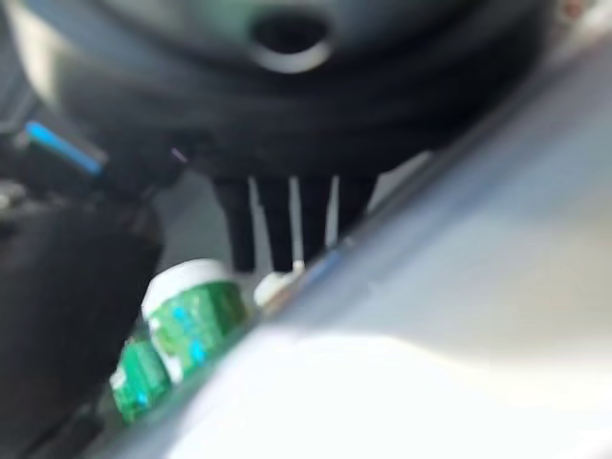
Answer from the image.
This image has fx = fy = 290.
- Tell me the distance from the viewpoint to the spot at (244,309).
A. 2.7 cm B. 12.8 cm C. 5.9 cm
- B. 12.8 cm
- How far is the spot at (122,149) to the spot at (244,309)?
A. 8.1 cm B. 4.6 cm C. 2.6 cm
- A. 8.1 cm
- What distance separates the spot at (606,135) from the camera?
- 3.2 cm.
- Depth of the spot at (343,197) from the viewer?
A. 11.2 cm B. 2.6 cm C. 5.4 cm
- A. 11.2 cm
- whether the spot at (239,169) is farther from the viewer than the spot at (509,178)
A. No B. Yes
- B. Yes
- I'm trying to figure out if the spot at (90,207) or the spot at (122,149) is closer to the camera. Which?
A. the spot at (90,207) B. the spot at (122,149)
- A. the spot at (90,207)
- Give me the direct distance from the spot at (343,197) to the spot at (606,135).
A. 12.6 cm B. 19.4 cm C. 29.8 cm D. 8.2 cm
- D. 8.2 cm
